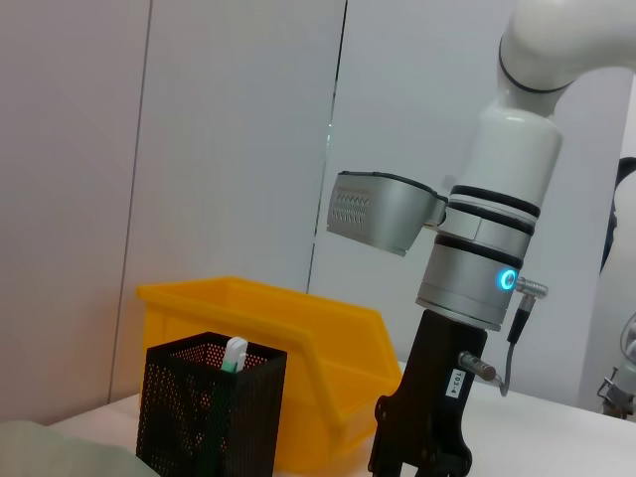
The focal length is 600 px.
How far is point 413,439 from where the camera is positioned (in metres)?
0.38

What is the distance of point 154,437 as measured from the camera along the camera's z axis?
16.02 inches

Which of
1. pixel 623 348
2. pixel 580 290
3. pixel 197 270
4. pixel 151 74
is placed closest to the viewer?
pixel 151 74

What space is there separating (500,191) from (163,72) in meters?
0.37

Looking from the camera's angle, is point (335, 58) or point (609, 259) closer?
point (335, 58)

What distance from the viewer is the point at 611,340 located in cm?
238.4

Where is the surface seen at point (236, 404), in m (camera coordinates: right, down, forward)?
(-0.048, 0.104, 0.384)

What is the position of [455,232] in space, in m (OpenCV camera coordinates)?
(0.088, -0.006, 0.369)

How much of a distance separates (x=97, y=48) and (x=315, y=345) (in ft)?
1.02

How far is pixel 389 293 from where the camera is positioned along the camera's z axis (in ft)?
2.99

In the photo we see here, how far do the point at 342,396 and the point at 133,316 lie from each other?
0.22m

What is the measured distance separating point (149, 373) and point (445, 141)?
0.61 metres

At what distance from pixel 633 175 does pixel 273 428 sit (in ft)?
7.68

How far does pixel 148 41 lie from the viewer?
573 mm

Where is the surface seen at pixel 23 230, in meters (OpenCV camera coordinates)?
(-0.227, -0.009, 0.483)

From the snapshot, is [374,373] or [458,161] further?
[458,161]

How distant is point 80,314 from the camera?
54.9 cm

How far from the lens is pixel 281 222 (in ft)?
2.81

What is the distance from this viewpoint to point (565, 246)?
825mm

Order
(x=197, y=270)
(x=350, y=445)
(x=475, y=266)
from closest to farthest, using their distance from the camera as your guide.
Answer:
(x=475, y=266) → (x=350, y=445) → (x=197, y=270)

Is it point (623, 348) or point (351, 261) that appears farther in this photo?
point (623, 348)

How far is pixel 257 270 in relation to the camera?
817mm
